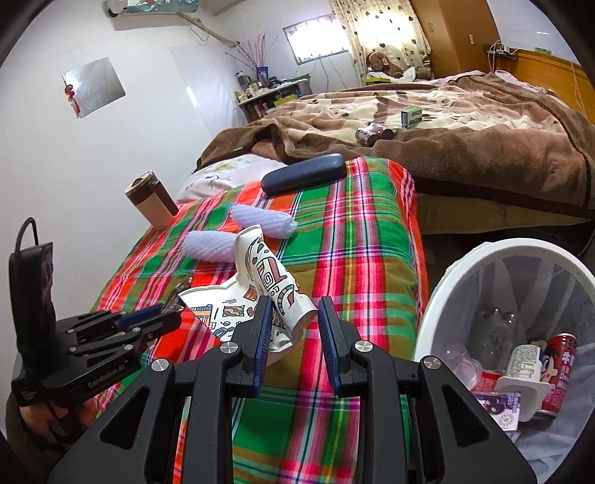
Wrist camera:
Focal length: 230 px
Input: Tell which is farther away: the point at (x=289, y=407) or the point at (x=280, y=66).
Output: point at (x=280, y=66)
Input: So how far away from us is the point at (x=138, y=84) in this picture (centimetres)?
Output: 100.6
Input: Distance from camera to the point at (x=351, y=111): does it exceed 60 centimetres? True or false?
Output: true
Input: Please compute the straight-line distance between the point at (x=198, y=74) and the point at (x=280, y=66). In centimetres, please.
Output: 100.4
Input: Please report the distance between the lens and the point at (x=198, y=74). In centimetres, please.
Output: 150.7
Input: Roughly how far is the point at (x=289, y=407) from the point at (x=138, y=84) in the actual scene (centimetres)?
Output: 184.4
